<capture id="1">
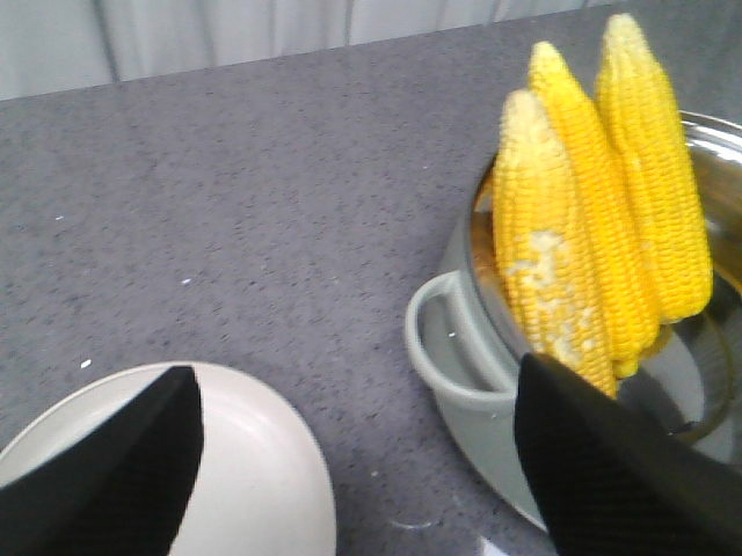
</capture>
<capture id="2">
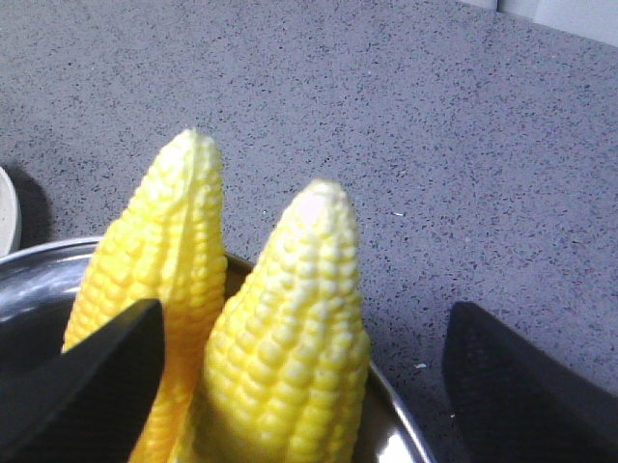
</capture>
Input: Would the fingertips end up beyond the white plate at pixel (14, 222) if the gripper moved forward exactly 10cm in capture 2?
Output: No.
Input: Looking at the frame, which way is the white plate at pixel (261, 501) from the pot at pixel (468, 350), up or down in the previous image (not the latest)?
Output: down
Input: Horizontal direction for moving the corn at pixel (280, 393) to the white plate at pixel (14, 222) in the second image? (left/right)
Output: left
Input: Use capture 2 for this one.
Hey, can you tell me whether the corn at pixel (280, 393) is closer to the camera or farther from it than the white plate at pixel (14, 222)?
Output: closer
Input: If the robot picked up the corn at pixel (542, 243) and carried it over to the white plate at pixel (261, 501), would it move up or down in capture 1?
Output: down
